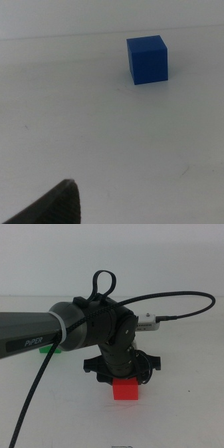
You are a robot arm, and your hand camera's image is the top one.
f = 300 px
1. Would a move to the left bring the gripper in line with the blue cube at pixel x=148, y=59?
yes
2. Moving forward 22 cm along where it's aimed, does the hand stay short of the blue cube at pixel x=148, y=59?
yes
